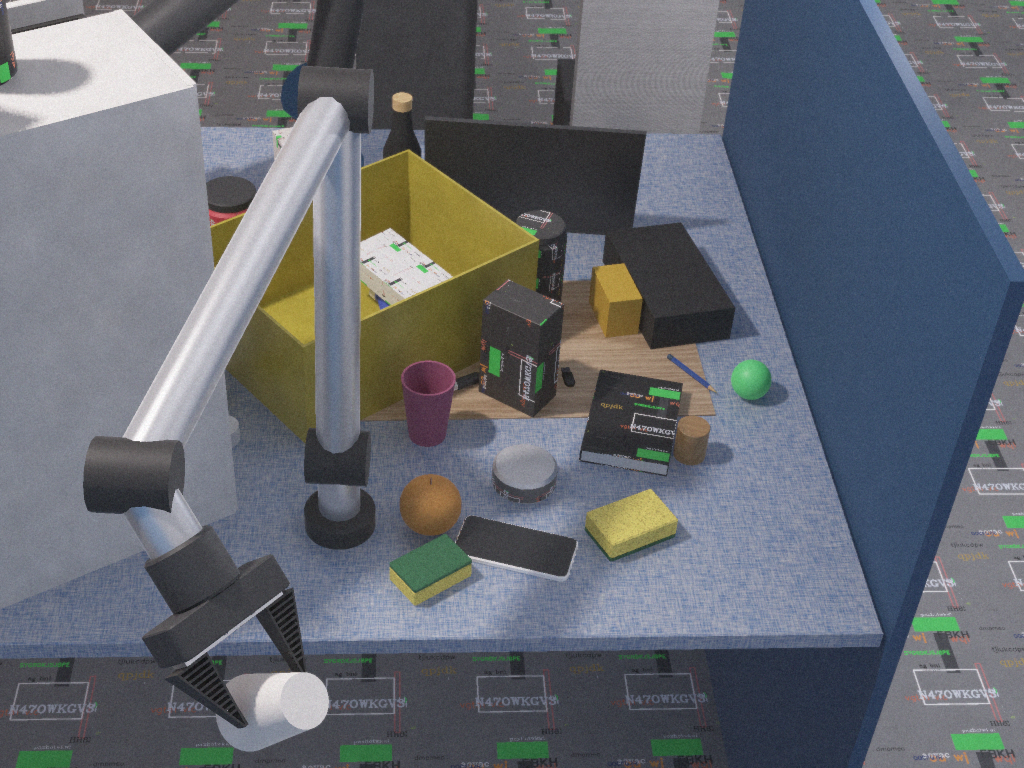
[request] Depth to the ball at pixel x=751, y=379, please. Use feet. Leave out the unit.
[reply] 6.7
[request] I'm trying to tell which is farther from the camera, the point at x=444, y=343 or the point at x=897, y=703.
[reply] point at x=897, y=703
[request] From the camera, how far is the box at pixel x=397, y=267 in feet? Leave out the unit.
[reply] 6.9
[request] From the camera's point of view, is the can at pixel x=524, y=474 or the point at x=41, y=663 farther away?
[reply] point at x=41, y=663
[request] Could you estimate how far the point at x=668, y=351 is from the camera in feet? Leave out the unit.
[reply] 7.1
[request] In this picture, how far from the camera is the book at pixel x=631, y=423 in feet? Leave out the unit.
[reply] 6.5
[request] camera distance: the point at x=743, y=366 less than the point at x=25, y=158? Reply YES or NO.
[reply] NO
